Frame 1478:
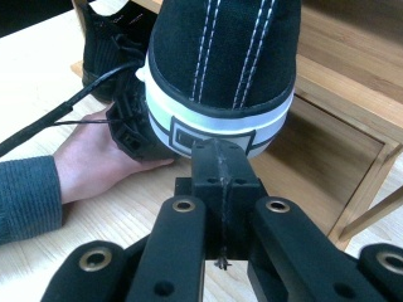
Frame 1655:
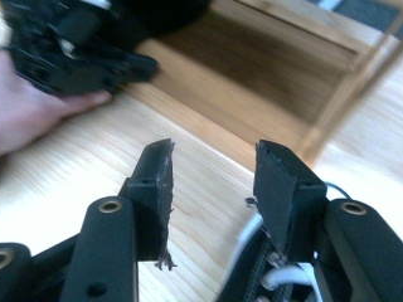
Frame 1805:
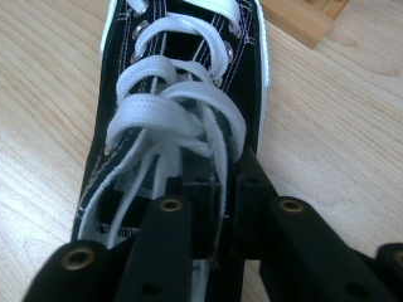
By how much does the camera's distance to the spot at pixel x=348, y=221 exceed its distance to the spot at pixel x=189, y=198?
81 millimetres
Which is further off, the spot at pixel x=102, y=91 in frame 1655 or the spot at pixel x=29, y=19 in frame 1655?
the spot at pixel x=102, y=91 in frame 1655
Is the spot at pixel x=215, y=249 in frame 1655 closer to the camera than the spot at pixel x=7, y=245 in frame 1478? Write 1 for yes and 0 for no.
1
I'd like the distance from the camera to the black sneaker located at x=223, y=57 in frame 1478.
126 millimetres
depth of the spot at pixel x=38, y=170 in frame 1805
146 millimetres
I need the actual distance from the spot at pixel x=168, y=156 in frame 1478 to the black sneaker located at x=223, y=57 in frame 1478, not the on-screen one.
169 millimetres
